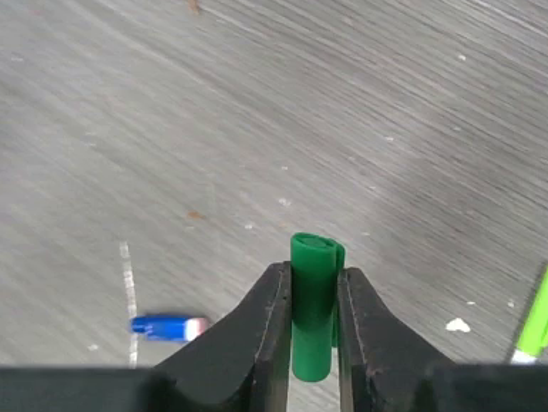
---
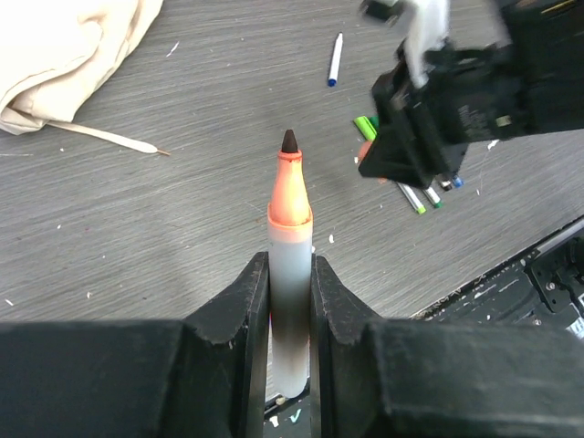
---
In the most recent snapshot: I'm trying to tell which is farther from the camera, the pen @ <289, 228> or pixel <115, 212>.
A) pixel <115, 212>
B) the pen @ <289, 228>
A
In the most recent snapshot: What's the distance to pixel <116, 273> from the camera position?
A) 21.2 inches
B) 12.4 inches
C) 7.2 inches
B
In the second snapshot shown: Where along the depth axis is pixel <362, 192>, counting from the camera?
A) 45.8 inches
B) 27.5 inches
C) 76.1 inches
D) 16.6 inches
D
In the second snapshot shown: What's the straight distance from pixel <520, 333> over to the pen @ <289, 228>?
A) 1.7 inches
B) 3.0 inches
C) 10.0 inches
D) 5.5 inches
B
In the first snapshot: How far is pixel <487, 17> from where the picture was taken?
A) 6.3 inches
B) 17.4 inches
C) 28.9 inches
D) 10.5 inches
D
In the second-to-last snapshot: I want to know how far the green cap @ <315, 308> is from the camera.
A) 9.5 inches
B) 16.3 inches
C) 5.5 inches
C
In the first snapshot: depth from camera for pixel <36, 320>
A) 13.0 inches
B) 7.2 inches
A
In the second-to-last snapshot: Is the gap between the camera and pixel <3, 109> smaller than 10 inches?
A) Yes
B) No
B
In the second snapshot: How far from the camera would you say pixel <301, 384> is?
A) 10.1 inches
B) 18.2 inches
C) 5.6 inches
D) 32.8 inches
C
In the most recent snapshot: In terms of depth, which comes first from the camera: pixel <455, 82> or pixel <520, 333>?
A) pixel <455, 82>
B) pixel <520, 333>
B
